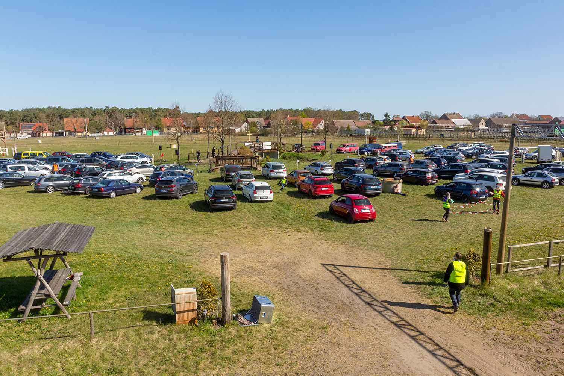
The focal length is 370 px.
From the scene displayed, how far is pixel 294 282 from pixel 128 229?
1152 cm

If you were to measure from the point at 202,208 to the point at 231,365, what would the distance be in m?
17.8

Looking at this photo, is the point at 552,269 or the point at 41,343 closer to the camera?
the point at 41,343

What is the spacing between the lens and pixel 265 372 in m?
8.28

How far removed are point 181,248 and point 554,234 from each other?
1770 cm

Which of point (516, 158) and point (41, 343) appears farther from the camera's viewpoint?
point (516, 158)

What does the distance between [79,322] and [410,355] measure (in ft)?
28.5

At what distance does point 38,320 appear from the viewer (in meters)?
10.4

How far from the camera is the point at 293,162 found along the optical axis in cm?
5012

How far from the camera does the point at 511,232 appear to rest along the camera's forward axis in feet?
60.6

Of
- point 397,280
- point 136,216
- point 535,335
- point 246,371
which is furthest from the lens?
point 136,216

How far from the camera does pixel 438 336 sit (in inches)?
385

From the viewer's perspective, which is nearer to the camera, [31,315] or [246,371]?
[246,371]

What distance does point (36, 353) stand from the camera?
871 cm

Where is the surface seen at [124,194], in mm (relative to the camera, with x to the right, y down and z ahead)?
(-12289, 483, 29109)

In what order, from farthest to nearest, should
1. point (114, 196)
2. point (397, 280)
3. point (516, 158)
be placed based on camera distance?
point (516, 158) > point (114, 196) > point (397, 280)

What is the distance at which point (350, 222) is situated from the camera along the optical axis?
22.0 metres

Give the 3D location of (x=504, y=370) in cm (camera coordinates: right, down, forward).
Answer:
(494, 407, 831)

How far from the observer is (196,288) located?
482 inches

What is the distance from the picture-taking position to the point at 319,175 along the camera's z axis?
3709 centimetres

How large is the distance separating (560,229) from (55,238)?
2191 cm

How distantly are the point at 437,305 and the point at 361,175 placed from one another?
18.1 m

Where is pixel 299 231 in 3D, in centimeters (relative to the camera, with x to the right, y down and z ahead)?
(97, 242, 2067)
